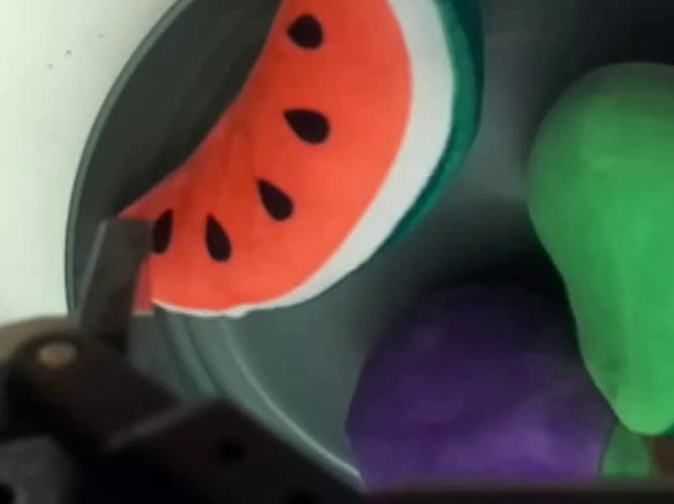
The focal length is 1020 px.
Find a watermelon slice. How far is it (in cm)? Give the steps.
Pixel: (314, 173)
Edges: (249, 76), (438, 192)
Apparent size = sqrt((438 - 249)^2 + (192 - 76)^2) = 222 px
Real size: about 4.9 cm
Depth = focal length * real size / apparent size = 1020 * 4.9 / 222 = 22.5 cm
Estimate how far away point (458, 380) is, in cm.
24.3
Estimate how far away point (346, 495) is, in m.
0.087
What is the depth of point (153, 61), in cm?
24.3
